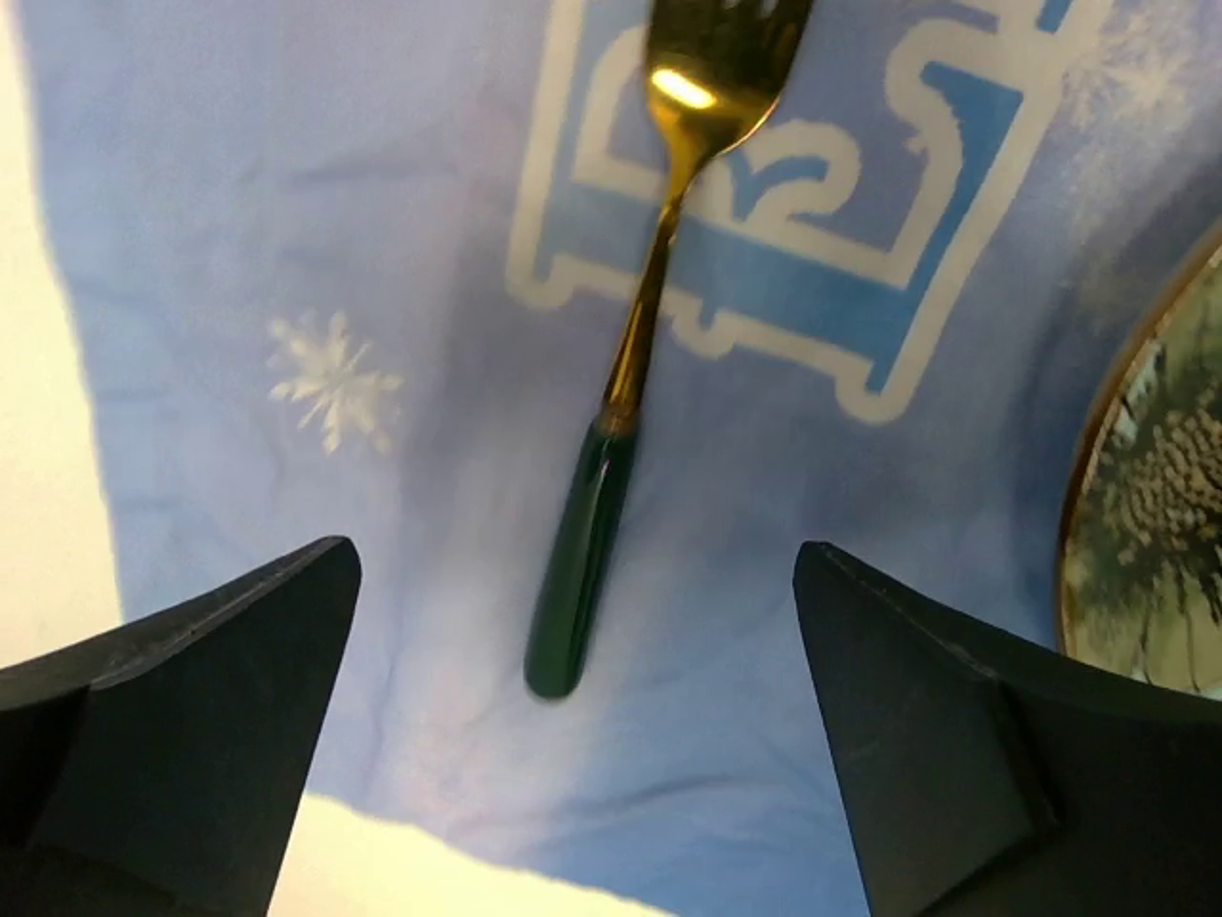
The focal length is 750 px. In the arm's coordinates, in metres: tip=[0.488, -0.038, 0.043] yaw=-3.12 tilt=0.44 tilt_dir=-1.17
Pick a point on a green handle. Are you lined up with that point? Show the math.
Green handle: at (569, 591)
Where the gripper would land: (590, 516)
Offset right in the image ≈ -0.005 m
Offset up in the image ≈ -0.023 m
Image right, in the arm's axes = (cos(yaw), sin(yaw)) = (cos(-3.12), sin(-3.12)) = (-1.000, -0.022)
Image up, in the arm's axes = (-sin(yaw), cos(yaw)) = (0.022, -1.000)
Move = offset right * image right + offset up * image up = -0.005 * (-1.000, -0.022) + (-0.023) * (0.022, -1.000) = (0.004, 0.023) m
Goal = tip + move = (0.488, -0.038) + (0.004, 0.023) = (0.492, -0.015) m
Length of the move = sqrt(0.004^2 + 0.023^2) = 0.023 m
Lined up (within 0.02 m)? 0.023 >= 0.02, so no
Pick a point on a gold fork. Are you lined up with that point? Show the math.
Gold fork: at (718, 56)
Where the gripper would land: (590, 516)
Offset right in the image ≈ 0.022 m
Offset up in the image ≈ 0.089 m
Image right, in the arm's axes = (cos(yaw), sin(yaw)) = (cos(-3.12), sin(-3.12)) = (-1.000, -0.022)
Image up, in the arm's axes = (-sin(yaw), cos(yaw)) = (0.022, -1.000)
Move = offset right * image right + offset up * image up = 0.022 * (-1.000, -0.022) + 0.089 * (0.022, -1.000) = (-0.020, -0.089) m
Goal = tip + move = (0.488, -0.038) + (-0.020, -0.089) = (0.468, -0.127) m
Length of the move = sqrt((-0.020)^2 + (-0.089)^2) = 0.091 m
Lined up (within 0.02 m)? 0.091 >= 0.02, so no
